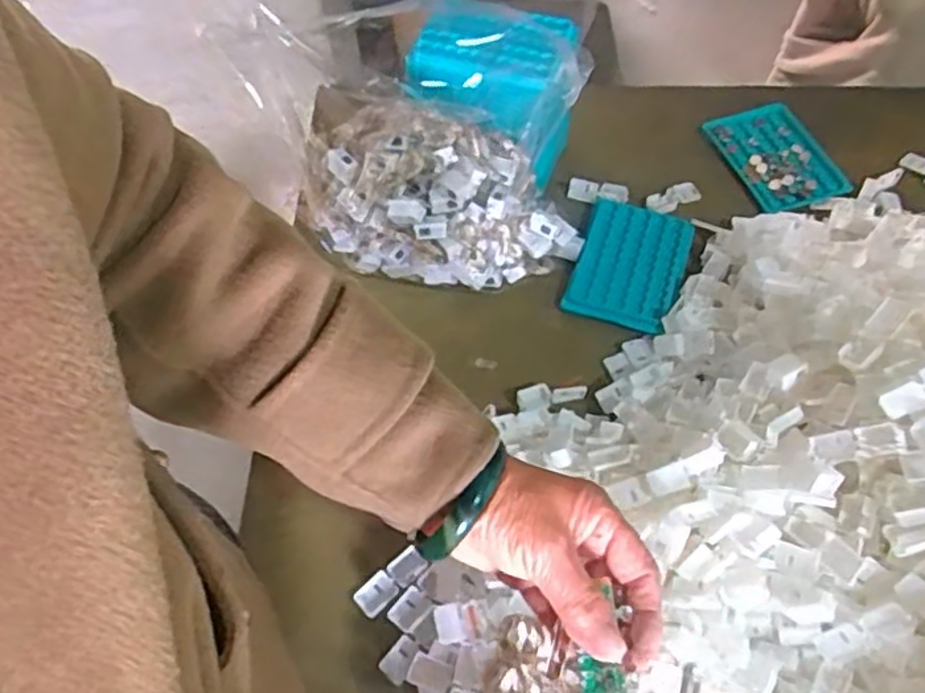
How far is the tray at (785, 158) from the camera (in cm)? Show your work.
Edge pixels: (701, 126), (852, 190)
Physical span ≈ 16.0 cm
Span in pixels = √((852 - 701)² + (190 - 126)²) = 164 px
Focal length ≈ 770 px
Distance from the camera = focal length × physical span / span in pixels = 770 × 16.0 / 164 = 75.1 cm
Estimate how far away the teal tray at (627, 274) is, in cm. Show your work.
Edge pixels: (644, 208), (612, 324)
Physical span ≈ 10.6 cm
Span in pixels = √((644 - 612)² + (324 - 208)²) = 120 px
Distance from the camera = focal length × physical span / span in pixels = 770 × 10.6 / 120 = 68.0 cm
